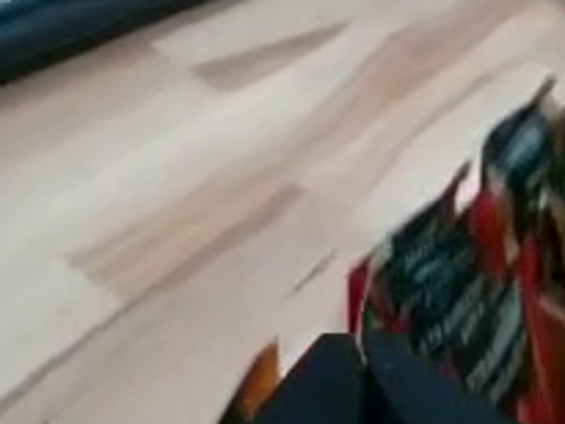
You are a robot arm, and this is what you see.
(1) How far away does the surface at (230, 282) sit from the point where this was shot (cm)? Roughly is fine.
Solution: It's roughly 27 cm from the lens.
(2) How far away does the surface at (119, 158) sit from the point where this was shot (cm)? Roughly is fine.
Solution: It's roughly 30 cm from the lens.
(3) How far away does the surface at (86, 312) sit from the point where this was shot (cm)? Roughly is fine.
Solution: It's roughly 24 cm from the lens.
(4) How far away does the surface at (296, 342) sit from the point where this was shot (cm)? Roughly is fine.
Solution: It's roughly 26 cm from the lens.
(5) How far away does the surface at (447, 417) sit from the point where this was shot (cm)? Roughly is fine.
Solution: It's roughly 8 cm from the lens.
